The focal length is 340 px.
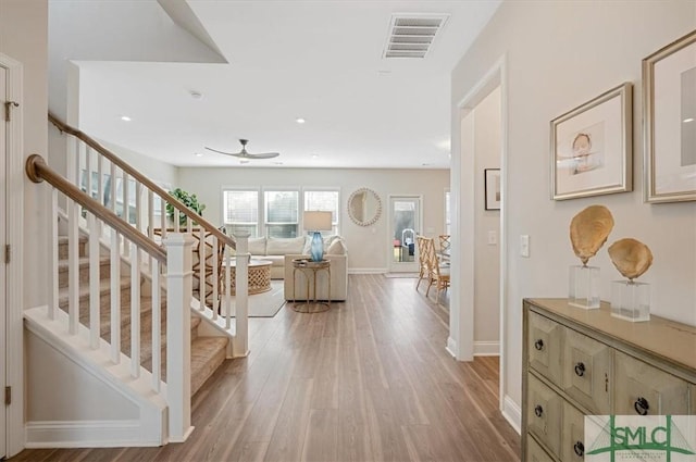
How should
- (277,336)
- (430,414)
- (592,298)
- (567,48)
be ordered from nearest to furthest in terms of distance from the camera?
1. (592,298)
2. (567,48)
3. (430,414)
4. (277,336)

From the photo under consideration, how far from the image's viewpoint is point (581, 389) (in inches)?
42.7

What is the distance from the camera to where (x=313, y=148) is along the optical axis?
21.0 ft

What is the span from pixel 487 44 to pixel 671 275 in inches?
77.1

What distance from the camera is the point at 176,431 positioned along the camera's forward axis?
1854 millimetres

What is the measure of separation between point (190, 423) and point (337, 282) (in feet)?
10.9

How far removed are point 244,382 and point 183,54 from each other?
2809 mm

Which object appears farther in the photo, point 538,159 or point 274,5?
point 274,5

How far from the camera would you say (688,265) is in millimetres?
1012

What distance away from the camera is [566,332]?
115 centimetres

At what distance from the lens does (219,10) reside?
88.5 inches

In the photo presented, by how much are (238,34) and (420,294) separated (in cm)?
479

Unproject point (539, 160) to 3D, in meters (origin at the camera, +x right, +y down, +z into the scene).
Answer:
(1.03, -0.38, 1.80)

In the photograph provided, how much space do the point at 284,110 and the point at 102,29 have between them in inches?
74.8

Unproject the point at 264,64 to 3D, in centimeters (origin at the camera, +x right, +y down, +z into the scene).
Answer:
(-75, -149, 300)

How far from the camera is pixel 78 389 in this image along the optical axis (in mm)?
1802

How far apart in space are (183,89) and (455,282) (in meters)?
3.45

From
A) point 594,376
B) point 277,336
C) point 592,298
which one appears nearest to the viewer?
point 594,376

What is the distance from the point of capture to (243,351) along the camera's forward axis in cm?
303

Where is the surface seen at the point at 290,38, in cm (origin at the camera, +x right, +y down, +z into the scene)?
(-44, -148, 258)

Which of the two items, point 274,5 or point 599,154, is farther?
point 274,5

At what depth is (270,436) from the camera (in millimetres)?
1922
